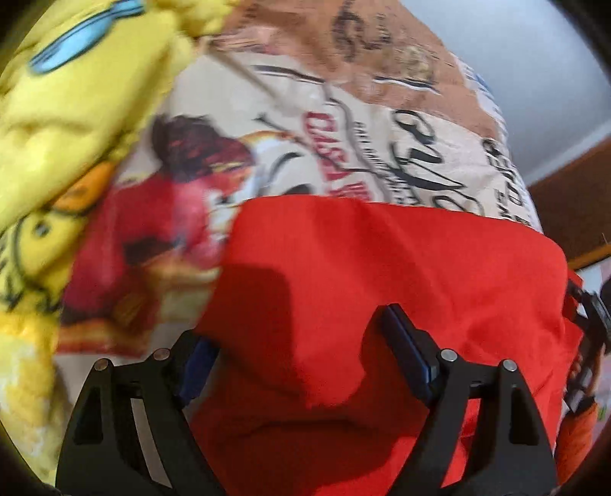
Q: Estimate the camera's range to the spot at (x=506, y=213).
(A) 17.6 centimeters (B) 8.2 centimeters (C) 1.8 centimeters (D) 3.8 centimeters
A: A
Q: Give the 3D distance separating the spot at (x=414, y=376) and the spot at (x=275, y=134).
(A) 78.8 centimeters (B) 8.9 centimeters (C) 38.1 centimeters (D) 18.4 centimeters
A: D
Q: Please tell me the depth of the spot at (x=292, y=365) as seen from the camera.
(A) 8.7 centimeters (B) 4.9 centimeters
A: A
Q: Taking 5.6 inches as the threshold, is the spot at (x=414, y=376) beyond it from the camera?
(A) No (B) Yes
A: A
